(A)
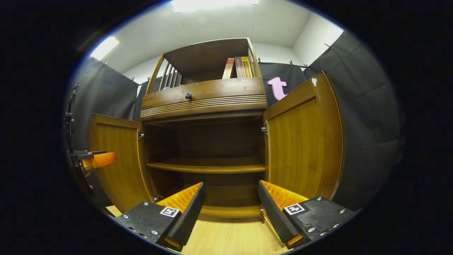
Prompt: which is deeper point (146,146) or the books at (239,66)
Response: the books at (239,66)

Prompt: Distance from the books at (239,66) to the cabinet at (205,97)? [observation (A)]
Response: around 0.371 m

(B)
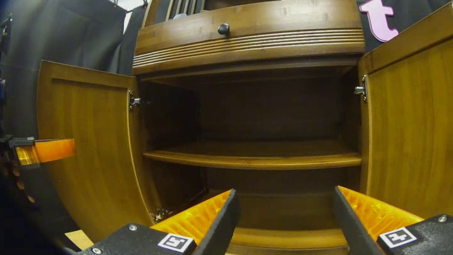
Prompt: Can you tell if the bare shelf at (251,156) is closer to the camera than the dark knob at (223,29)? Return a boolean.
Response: false

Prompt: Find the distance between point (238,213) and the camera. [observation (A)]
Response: around 0.390 m

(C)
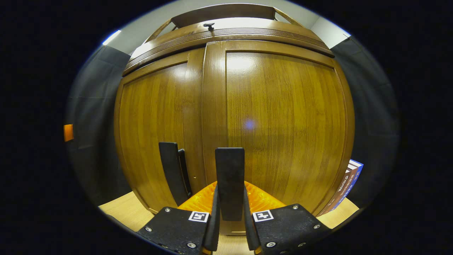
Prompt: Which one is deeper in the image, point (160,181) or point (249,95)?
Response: point (160,181)

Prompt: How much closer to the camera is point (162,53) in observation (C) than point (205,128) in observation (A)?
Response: 0.618 m

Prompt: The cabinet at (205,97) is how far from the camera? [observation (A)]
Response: around 0.402 m

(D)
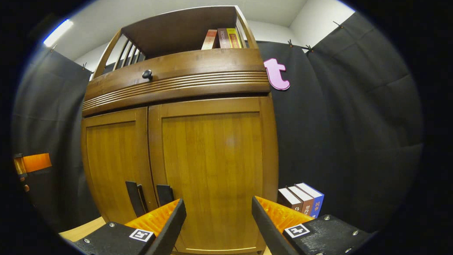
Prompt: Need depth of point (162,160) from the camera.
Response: around 0.272 m

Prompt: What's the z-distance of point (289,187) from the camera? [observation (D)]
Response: around 0.469 m

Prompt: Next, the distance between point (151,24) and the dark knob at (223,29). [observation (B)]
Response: around 0.270 m

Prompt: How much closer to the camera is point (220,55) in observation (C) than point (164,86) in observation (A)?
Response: 0.488 m

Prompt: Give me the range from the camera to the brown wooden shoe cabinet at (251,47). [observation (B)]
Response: around 0.368 m

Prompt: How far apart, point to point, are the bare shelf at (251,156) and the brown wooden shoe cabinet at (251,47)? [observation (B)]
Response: around 0.281 m

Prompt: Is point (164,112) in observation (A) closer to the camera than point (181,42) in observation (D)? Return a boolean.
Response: true

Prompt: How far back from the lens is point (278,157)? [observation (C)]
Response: around 0.150 m

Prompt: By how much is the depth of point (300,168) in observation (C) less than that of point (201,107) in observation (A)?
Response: 0.250 m

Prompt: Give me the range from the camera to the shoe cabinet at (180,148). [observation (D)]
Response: around 0.278 m

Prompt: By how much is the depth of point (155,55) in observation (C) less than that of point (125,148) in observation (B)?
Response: 0.295 m

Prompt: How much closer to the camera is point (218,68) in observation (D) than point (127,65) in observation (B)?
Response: 0.690 m

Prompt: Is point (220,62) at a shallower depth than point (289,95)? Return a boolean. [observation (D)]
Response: true

